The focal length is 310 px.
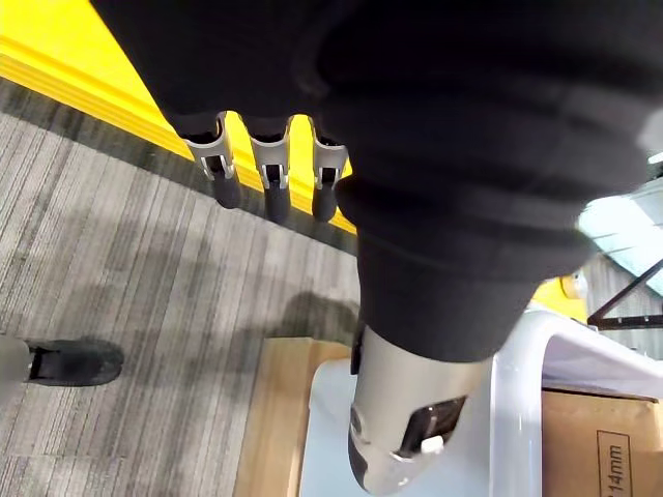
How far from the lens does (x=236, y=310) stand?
23.38 inches

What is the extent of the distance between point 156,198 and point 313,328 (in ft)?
1.28

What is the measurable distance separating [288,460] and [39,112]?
67.6cm

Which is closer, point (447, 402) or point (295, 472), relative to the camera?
point (447, 402)

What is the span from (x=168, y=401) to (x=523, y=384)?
1.715 feet

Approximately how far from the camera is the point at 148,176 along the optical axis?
555 mm

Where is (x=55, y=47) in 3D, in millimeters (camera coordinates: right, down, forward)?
(-312, -236, 339)

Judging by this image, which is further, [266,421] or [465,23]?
[266,421]

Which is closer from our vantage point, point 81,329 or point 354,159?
point 354,159

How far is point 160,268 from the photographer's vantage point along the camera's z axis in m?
0.54

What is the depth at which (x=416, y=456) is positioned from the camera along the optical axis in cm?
8.8

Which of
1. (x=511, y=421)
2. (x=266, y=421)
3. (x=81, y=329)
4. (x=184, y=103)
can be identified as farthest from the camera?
(x=266, y=421)

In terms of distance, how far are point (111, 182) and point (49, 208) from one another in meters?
0.09

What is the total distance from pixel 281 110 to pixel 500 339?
0.08 metres

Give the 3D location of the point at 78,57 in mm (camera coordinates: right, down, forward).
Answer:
(-295, -230, 350)

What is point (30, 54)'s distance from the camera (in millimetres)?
338

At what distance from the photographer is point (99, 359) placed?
0.45 meters

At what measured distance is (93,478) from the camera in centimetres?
44.9

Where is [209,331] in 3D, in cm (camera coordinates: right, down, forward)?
(-23.1, 12.9, 56.2)

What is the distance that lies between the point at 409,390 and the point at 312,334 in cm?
61.0

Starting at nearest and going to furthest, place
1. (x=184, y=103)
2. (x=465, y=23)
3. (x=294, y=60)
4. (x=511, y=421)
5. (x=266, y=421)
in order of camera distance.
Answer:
(x=465, y=23) < (x=294, y=60) < (x=184, y=103) < (x=511, y=421) < (x=266, y=421)

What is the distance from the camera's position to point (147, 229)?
1.772ft

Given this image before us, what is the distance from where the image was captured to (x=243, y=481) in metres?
0.54
